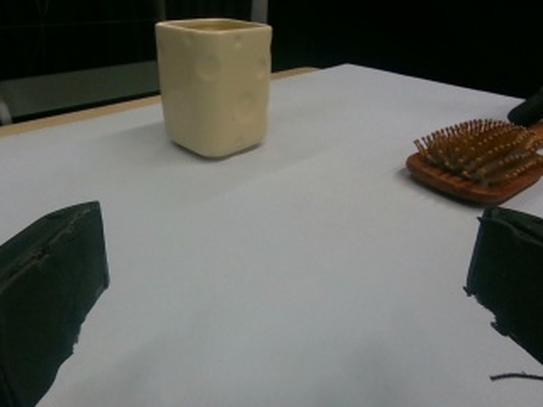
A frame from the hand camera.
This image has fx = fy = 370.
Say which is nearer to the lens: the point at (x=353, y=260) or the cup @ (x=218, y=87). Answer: The nearer one is the point at (x=353, y=260).
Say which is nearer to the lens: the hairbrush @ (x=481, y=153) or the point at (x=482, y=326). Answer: The nearer one is the point at (x=482, y=326).
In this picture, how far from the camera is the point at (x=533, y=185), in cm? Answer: Approximately 33.1 cm.
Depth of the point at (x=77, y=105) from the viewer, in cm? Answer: About 161.4 cm.
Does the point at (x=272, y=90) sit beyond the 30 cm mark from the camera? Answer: Yes.
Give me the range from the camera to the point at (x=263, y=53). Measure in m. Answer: Approximately 0.320 m.
